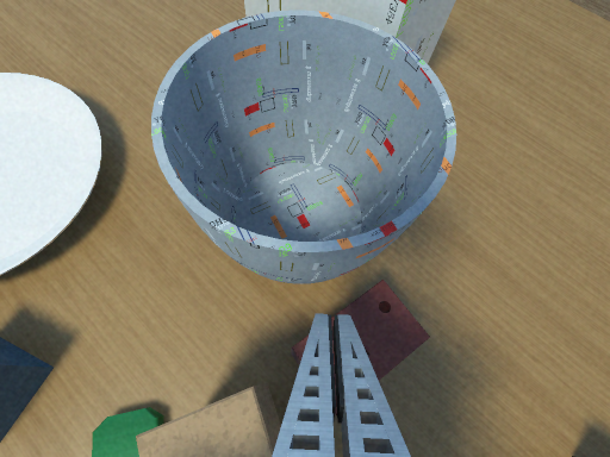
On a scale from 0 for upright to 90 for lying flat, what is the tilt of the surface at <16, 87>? 46°
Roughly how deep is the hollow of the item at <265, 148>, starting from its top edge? 10.9 centimetres
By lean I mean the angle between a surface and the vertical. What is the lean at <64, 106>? 50°
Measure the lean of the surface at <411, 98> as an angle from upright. 2°
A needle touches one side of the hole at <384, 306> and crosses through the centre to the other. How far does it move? 0.7 centimetres
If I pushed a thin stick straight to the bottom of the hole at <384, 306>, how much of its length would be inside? 0.7 centimetres
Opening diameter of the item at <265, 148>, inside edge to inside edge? 12.7 centimetres
